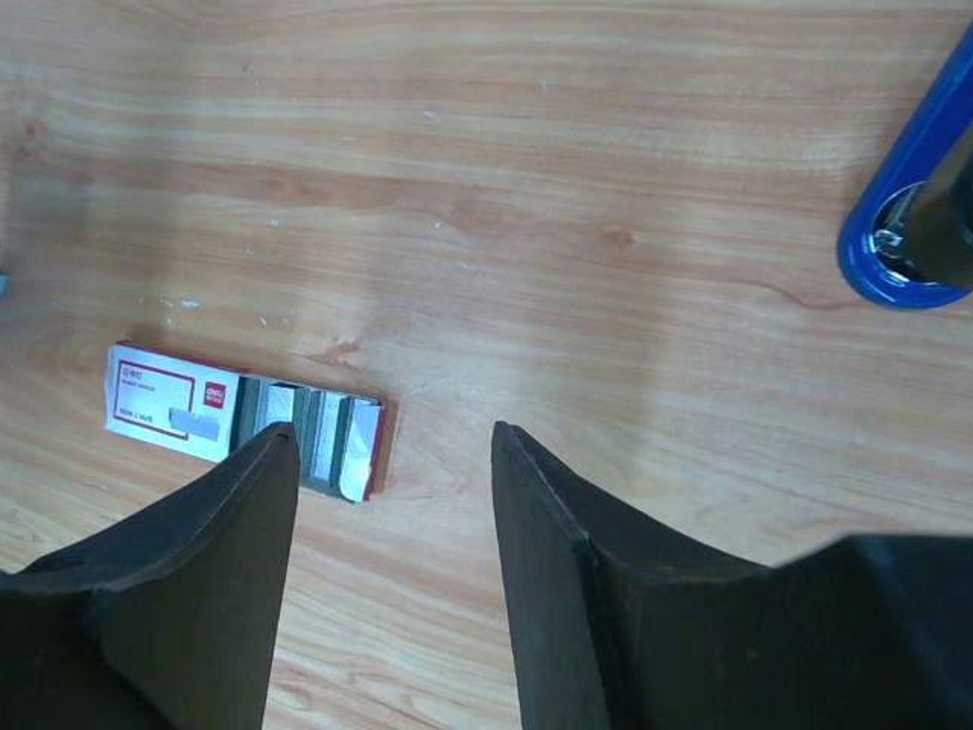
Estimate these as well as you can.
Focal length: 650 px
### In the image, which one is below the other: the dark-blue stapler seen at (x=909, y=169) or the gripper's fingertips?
the gripper's fingertips

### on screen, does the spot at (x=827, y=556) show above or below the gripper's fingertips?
below

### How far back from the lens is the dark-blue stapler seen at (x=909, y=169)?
17.9 centimeters

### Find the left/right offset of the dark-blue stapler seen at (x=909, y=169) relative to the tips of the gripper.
right: 14.9 centimeters

